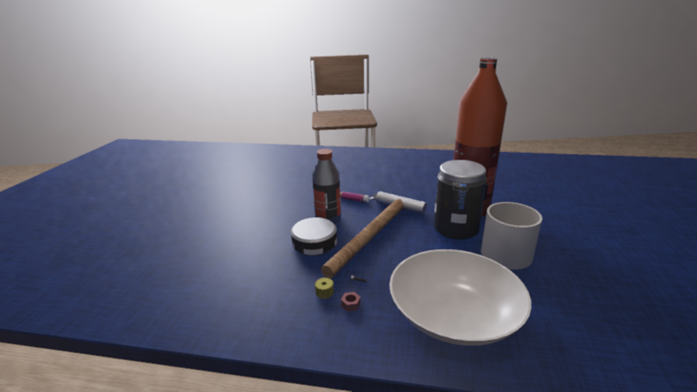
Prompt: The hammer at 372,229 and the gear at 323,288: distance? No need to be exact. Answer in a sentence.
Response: Taking depth into account, the hammer at 372,229 and the gear at 323,288 are 0.18 m apart.

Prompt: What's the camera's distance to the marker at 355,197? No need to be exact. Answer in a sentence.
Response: The photo places the marker at 355,197 at a depth of 0.88 m.

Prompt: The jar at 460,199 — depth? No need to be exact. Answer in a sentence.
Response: The depth of the jar at 460,199 is 0.69 m.

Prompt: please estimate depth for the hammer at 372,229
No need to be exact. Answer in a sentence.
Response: In this image, the depth of the hammer at 372,229 is roughly 0.73 m.

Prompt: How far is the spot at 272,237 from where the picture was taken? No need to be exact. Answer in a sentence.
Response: The distance between the lens and the spot at 272,237 is 0.75 m.

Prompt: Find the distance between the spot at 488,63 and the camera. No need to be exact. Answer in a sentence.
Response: From the lens, the spot at 488,63 is about 0.69 m away.

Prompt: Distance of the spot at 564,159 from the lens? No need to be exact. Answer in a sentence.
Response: The camera is separated from the spot at 564,159 by 1.08 m.

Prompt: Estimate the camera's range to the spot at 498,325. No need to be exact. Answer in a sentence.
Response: The spot at 498,325 lies at roughly 0.52 m from the camera.

